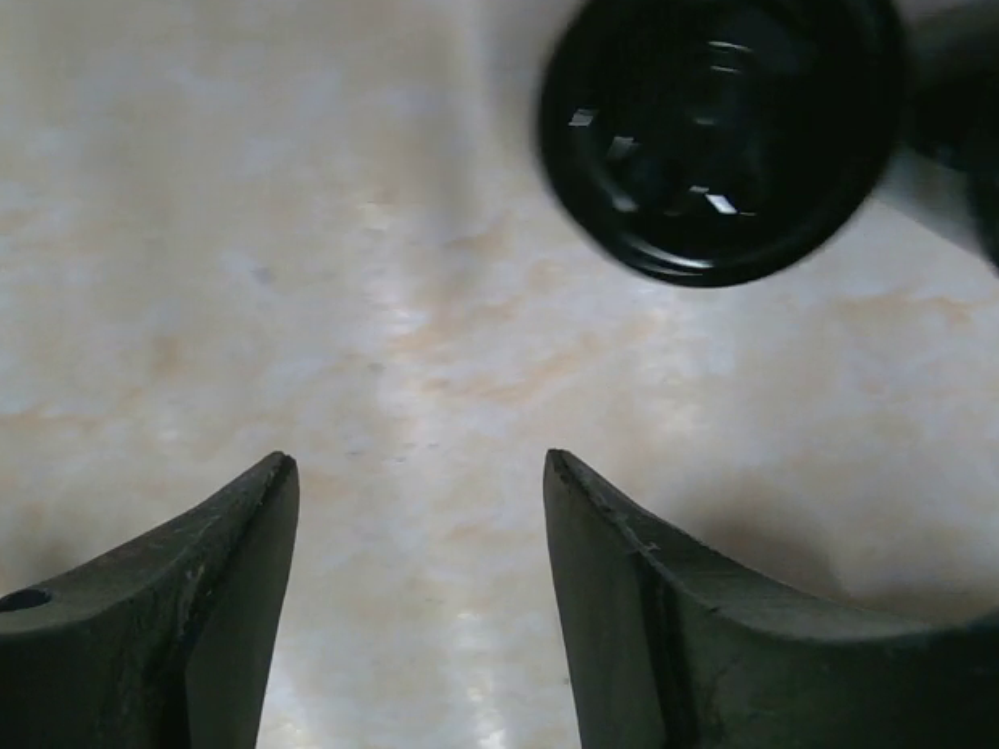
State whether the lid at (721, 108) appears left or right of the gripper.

right

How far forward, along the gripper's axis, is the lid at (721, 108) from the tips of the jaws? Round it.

around 9 centimeters

